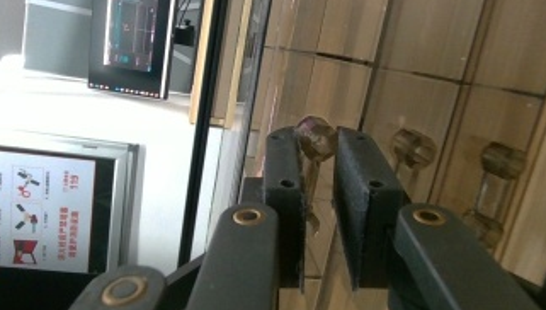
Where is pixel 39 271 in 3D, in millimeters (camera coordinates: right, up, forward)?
(-827, -412, 1331)

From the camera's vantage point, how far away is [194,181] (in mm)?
1008

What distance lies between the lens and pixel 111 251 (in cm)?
133.1

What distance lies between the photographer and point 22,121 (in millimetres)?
1208

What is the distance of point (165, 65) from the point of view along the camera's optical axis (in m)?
1.41

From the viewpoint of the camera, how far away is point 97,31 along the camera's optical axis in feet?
4.46

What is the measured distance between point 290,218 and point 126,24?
1.47 m

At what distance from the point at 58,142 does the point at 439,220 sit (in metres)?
1.36

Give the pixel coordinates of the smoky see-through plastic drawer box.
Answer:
(392, 62)

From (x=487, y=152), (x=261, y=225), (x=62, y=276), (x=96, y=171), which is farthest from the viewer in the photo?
(x=62, y=276)

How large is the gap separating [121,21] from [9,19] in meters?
0.49

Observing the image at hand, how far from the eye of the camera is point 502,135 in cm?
11.3

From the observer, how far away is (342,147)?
0.09 meters

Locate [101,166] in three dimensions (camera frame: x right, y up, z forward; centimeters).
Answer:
(-57.3, -3.6, 123.8)

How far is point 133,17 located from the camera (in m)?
1.35

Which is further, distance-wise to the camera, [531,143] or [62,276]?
[62,276]

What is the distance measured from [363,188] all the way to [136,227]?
1384 millimetres

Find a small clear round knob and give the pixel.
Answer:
(313, 137)

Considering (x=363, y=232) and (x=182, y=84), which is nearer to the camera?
(x=363, y=232)
